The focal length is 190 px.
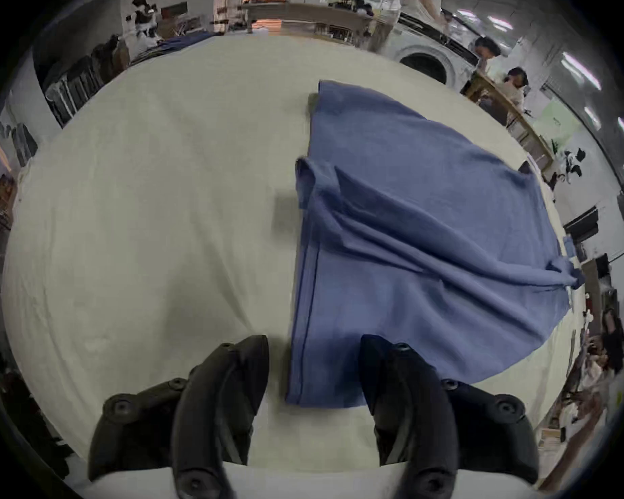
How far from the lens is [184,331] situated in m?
0.089

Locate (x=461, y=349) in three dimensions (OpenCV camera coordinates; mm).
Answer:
(141, 93, 128)

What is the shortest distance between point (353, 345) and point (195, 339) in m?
0.101

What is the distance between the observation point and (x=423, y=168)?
0.522 feet

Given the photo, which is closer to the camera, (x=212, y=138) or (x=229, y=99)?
(x=212, y=138)

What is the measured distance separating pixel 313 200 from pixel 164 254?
0.342 ft

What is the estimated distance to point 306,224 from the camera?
12.2 cm

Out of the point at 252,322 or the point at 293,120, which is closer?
the point at 252,322

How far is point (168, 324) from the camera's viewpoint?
88mm

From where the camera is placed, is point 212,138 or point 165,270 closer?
point 165,270

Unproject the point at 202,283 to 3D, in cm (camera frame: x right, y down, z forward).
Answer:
(-6.4, 2.0, 10.0)

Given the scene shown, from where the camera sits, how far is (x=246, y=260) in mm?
109

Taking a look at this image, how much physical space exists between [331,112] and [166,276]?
0.202m

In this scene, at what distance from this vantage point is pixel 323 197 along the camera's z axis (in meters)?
0.121

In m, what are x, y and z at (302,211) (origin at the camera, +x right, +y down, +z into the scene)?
(-0.007, -0.025, 0.126)

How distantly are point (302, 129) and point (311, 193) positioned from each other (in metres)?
0.084

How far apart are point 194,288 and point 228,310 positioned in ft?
0.083

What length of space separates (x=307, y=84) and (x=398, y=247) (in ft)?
0.784

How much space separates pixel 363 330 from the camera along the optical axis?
0.125 m

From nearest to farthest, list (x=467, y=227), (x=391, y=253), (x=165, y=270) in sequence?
(x=165, y=270) → (x=391, y=253) → (x=467, y=227)

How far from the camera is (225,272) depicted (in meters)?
0.105

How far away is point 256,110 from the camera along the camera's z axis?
0.159m

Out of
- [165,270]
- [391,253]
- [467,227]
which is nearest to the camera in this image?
[165,270]
